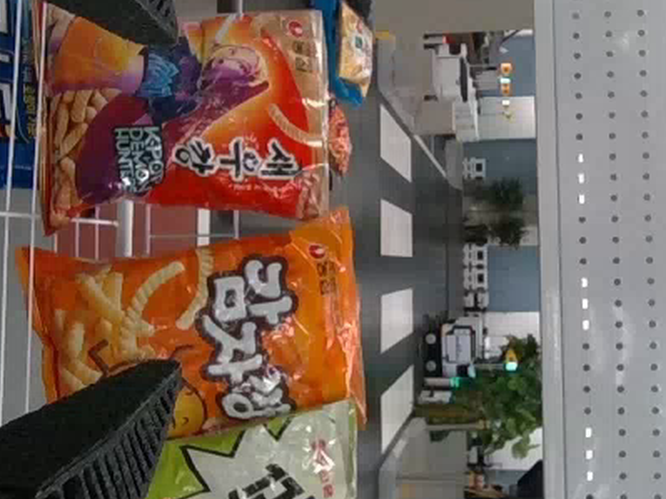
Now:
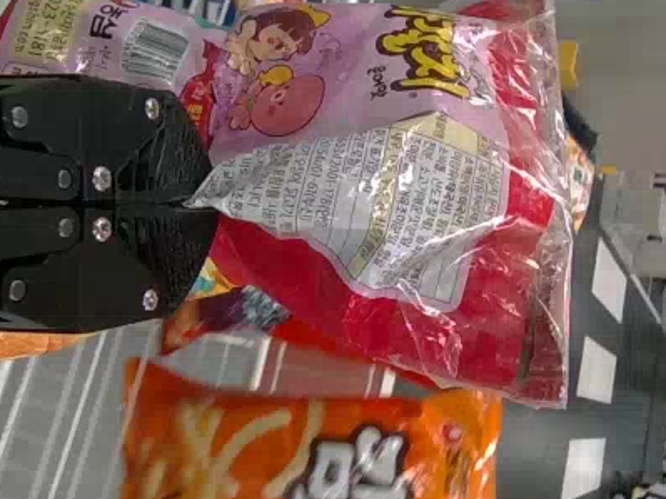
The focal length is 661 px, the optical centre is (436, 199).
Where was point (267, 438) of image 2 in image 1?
[169, 284]
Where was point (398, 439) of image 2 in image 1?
[277, 264]
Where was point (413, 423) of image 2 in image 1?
[286, 249]
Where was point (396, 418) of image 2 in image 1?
[272, 248]
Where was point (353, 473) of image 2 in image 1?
[247, 295]
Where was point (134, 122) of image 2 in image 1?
moved
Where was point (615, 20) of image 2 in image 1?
out of view
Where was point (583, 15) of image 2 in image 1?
out of view
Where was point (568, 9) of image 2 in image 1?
out of view
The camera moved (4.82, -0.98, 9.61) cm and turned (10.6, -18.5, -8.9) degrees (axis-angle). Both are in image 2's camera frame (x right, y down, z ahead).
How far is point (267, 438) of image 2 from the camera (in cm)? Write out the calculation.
Same point in image 1: (169, 284)
Lens distortion: small
Without the rotation = (169, 284) rotated by (-10.6, 18.5, 8.9) degrees = (372, 377)
Disparity in x = 372 − 267 = 105 px
Pixels from centre = 372 − 436 = -64 px
Depth = (focal length × move right − pixels from centre × move ahead) / disparity = (661 × 4.82 − (-64) × 9.61) / 105 = (3186.02 − (-615.04)) / 105 = 3801.06 / 105 = 36.2 cm
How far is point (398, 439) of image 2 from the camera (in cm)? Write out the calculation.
Same point in image 1: (277, 264)
Lens distortion: small
Without the rotation = (277, 264) rotated by (-10.6, 18.5, 8.9) degrees = (474, 379)
Disparity in x = 474 − 398 = 76 px
Pixels from centre = 474 − 436 = 38 px
Depth = (focal length × move right − pixels from centre × move ahead) / disparity = (661 × 4.82 − 38 × 9.61) / 76 = (3186.02 − 365.18) / 76 = 2820.84 / 76 = 37.1 cm
